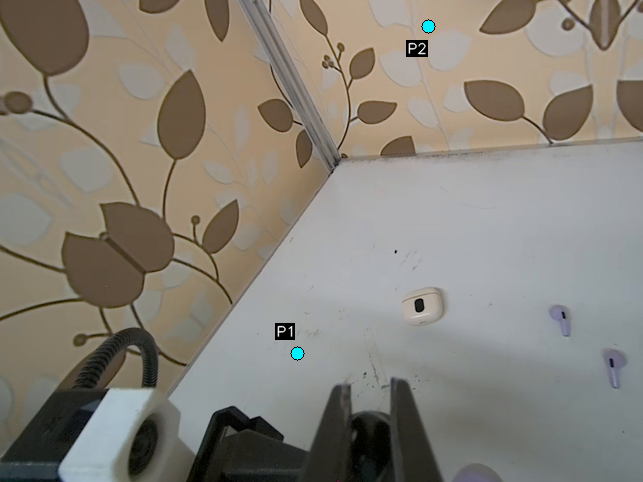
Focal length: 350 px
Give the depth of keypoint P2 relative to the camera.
55.1 centimetres

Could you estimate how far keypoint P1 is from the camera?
53.4 centimetres

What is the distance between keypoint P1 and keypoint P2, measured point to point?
54.0 centimetres

